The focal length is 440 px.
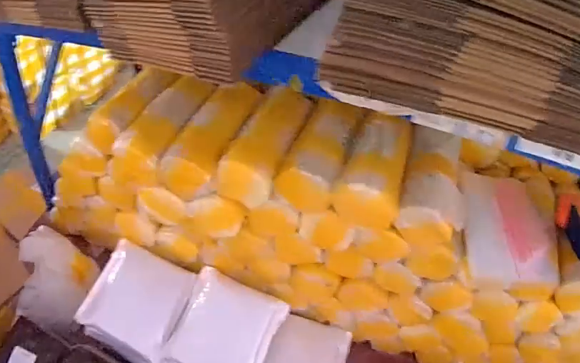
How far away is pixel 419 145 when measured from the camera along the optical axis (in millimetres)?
701

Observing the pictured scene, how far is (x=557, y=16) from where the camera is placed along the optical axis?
30.4cm

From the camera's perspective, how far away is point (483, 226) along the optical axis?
638 mm

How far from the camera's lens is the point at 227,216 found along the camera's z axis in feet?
2.376

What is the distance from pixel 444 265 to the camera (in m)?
0.693

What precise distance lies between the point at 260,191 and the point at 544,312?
1.766ft

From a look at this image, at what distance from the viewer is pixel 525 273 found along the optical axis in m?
0.628

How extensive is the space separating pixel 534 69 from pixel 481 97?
6.7 cm

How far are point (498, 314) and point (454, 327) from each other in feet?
0.325

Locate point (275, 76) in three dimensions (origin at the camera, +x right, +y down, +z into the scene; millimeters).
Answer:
(-19, -139, 573)

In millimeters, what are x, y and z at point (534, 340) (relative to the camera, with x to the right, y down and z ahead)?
(460, 296, 694)

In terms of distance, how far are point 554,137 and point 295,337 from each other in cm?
60.7

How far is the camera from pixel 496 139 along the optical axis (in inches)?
20.71

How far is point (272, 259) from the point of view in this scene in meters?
0.796

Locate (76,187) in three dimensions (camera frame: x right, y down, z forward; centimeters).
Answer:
(-44.8, 1.3, 84.9)

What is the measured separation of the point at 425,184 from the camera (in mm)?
656
